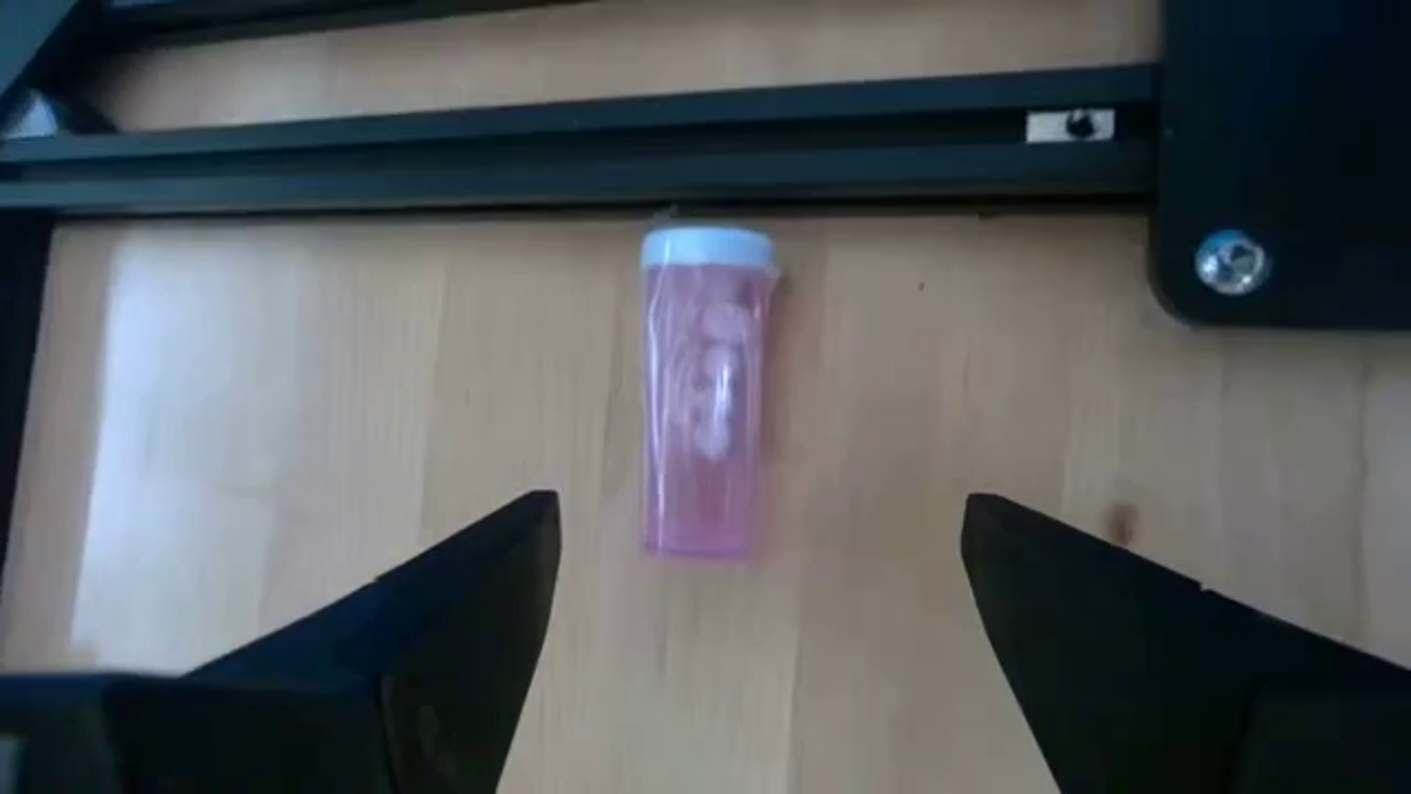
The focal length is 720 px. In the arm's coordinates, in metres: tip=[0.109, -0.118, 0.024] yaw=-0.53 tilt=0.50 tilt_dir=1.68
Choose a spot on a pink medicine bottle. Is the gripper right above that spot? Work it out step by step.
Pink medicine bottle: pixel (711, 391)
Going straight down, the gripper lands at: (820, 489)
Gap right in the image ≈ -0.021 m
Gap up in the image ≈ 0.020 m
Image right, in the arm's axes = (cos(yaw), sin(yaw)) = (cos(-0.53), sin(-0.53)) = (0.863, -0.506)
Image up, in the arm's axes = (-sin(yaw), cos(yaw)) = (0.506, 0.863)
Move = gap right · image right + gap up · image up = -0.021 · (0.863, -0.506) + 0.020 · (0.506, 0.863) = (-0.008, 0.028) m
Goal = tip + move = (0.109, -0.118) + (-0.008, 0.028) = (0.101, -0.090) m
Length of the move = √((-0.008)² + 0.028²) = 0.029 m
Lined up (within 0.02 m)? 0.029 ≥ 0.02, so no
